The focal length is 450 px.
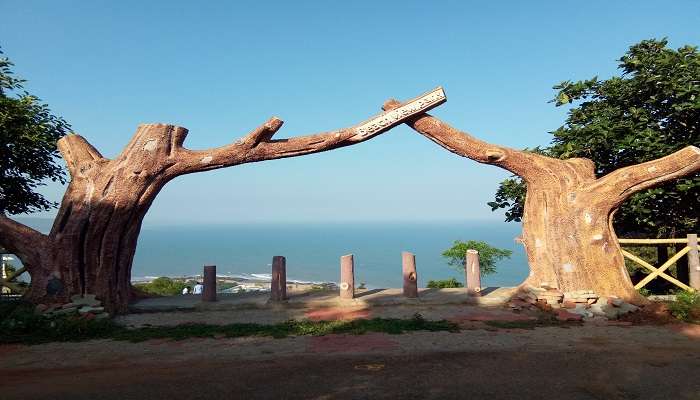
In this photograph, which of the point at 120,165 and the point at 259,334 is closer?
the point at 259,334

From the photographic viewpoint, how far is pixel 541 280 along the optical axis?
1248cm

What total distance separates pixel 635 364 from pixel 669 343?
2.04 metres

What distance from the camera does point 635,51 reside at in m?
15.8

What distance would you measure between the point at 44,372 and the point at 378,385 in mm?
5586

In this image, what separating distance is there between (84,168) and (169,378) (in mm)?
7394

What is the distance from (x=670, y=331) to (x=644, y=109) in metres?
8.37

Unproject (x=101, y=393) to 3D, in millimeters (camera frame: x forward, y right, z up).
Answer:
(6297, -3501, -2726)

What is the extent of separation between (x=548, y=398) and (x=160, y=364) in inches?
243

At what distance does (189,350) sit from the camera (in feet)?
28.4

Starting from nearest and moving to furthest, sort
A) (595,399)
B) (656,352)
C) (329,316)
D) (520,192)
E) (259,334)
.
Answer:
(595,399)
(656,352)
(259,334)
(329,316)
(520,192)

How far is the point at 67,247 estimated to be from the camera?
438 inches

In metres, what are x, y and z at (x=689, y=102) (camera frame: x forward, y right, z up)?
(13.50, 10.25, 2.94)

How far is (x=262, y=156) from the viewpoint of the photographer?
12.4 meters

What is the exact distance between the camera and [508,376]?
6.76 m

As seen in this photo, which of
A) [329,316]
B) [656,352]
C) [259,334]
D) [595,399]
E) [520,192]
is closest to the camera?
[595,399]

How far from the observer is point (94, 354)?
849cm

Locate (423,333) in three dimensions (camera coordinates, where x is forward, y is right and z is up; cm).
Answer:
(972, 160, -290)

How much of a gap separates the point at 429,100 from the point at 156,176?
7.72 m

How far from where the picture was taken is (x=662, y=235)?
17766 millimetres

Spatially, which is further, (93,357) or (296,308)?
(296,308)

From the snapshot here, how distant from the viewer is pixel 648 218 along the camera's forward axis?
15.2 metres
